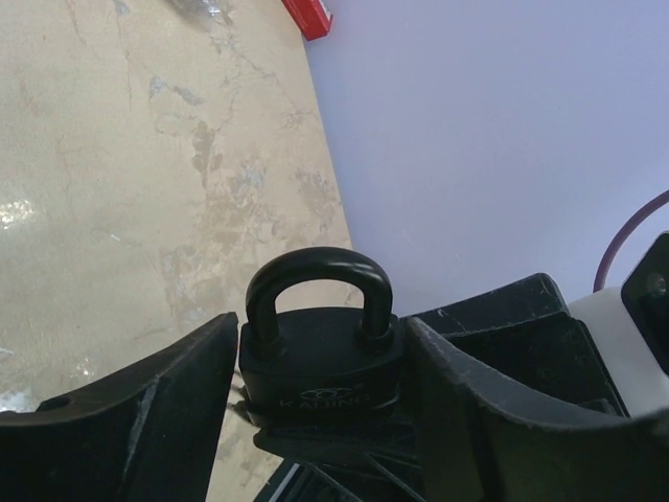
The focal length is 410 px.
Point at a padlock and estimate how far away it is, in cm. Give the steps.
Location: (324, 365)
Edges: (240, 339), (398, 332)
Apparent size = sqrt((398 - 240)^2 + (339 - 332)^2) = 158 px
Actual size: about 5.0 cm
Depth = focal length * actual size / apparent size = 410 * 5.0 / 158 = 13.0 cm
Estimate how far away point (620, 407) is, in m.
0.141
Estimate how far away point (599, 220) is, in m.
0.597
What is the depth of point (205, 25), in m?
0.463
